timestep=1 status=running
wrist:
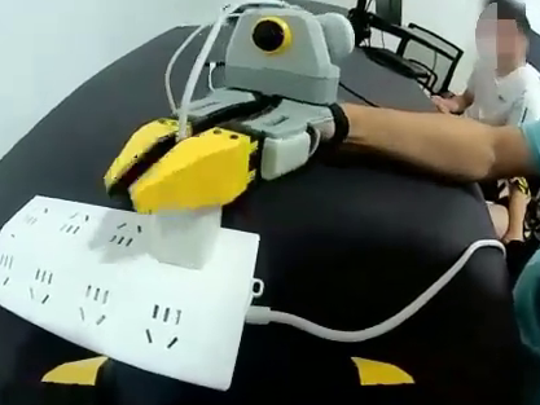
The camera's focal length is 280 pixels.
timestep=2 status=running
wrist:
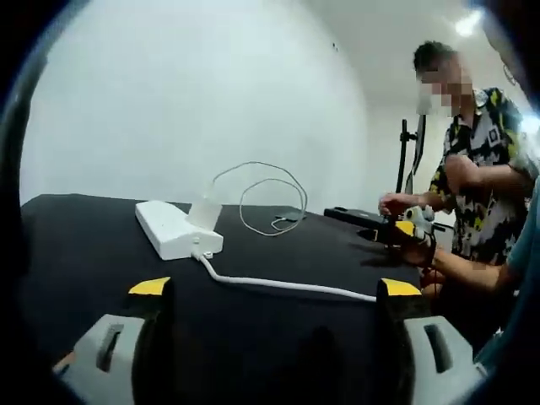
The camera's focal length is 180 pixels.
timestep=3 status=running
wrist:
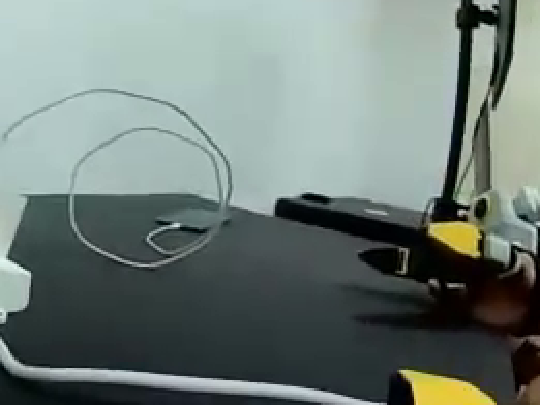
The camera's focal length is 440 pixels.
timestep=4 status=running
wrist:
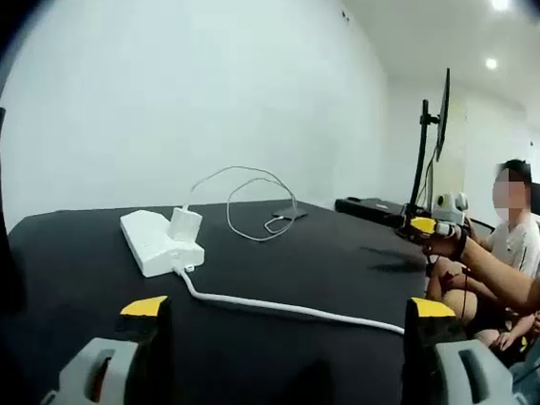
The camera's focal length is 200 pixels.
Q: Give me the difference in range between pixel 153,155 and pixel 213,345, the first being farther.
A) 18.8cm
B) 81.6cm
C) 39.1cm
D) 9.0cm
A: C
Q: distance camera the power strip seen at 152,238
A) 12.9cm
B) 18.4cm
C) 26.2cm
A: C
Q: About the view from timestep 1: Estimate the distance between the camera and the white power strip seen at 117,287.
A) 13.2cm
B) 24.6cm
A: A
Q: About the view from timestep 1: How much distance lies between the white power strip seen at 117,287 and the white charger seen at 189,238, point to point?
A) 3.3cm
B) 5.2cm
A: B
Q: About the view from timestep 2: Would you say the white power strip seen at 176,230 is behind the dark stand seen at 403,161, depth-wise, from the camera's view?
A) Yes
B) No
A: B
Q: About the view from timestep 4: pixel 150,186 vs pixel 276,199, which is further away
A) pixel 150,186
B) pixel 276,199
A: B
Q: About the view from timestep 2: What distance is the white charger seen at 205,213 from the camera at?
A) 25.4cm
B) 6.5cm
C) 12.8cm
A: A
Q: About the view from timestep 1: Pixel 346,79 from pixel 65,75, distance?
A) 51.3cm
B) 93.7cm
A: A
